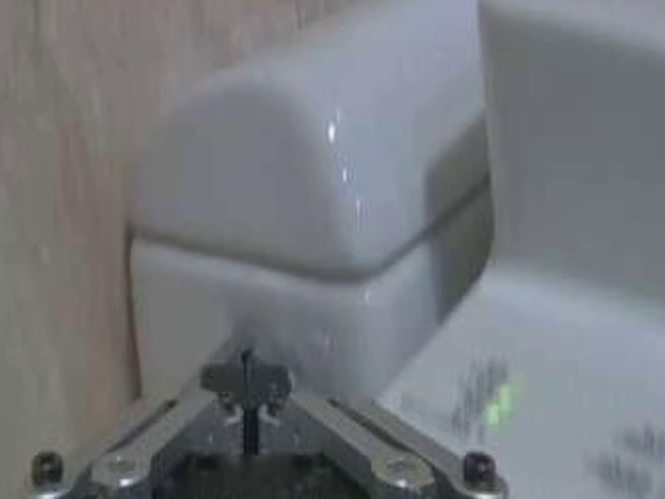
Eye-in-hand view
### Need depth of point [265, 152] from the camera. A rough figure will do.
27cm

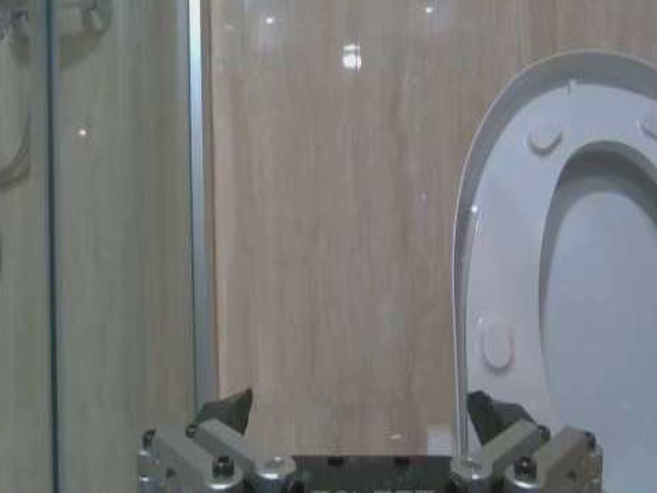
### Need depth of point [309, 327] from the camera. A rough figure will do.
84cm

